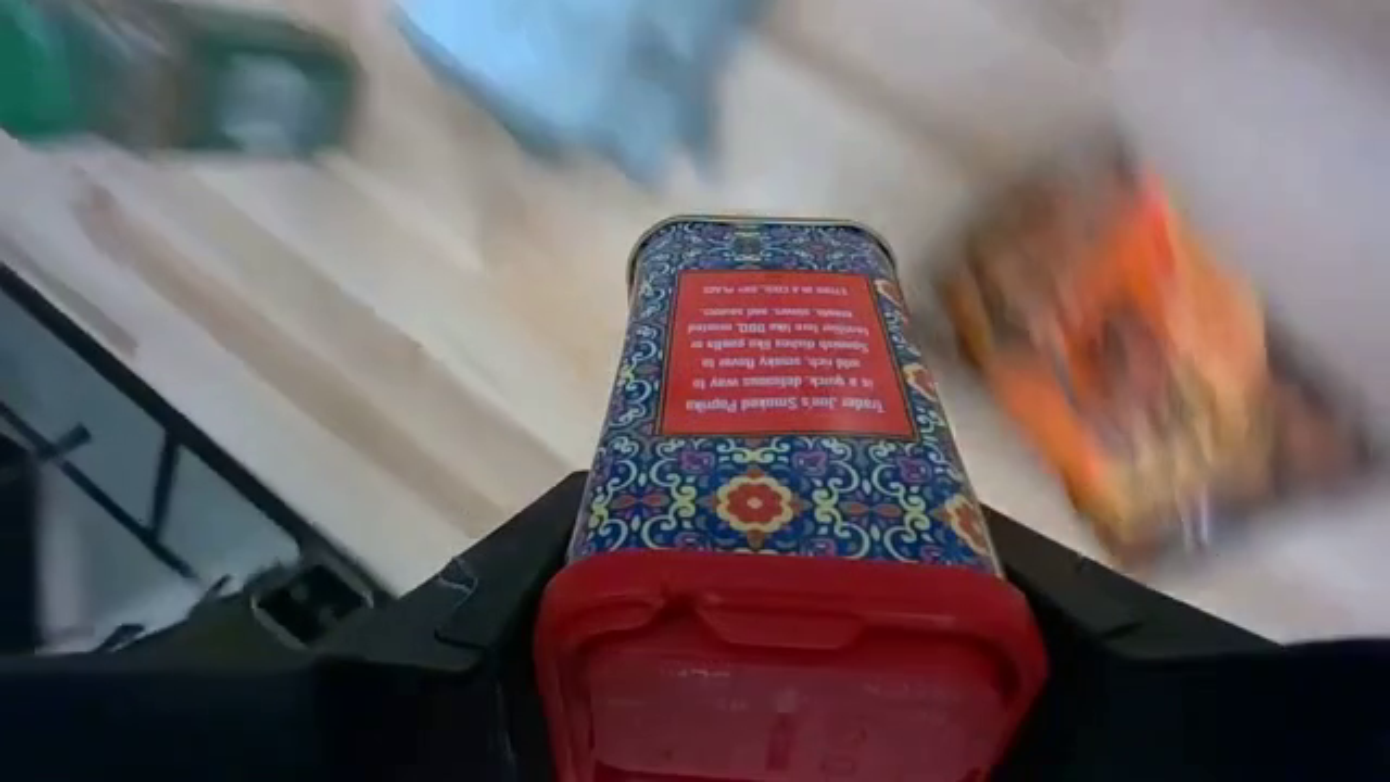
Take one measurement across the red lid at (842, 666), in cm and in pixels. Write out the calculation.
Real span ≈ 4.4 cm
Edge pixels: (537, 666), (1045, 666)
Apparent span = 1045 - 537 = 508 px
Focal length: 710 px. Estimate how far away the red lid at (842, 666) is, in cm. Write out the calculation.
Depth = focal length · real span / apparent span = 710 · 4.4 / 508 = 6.1 cm
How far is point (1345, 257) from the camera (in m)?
0.183
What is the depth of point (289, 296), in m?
0.336
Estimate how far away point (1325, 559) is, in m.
0.207
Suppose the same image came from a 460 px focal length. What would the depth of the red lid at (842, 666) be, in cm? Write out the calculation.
Depth = focal length · real span / apparent span = 460 · 4.4 / 508 = 4.0 cm
